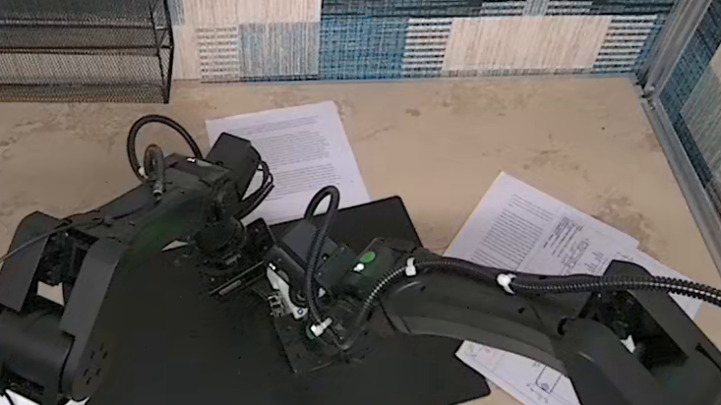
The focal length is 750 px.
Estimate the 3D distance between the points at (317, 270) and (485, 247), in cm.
39.8
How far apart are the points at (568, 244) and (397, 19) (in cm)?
43.0
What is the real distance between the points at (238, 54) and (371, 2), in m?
0.234
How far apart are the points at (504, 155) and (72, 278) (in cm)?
75.6
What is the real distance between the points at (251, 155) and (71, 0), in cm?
45.1
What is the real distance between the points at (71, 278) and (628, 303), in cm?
43.0
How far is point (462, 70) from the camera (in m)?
1.268
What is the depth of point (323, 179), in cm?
112.4
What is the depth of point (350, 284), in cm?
67.2
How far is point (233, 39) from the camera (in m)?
1.209
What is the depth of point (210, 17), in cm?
117.0
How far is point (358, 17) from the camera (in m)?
1.181
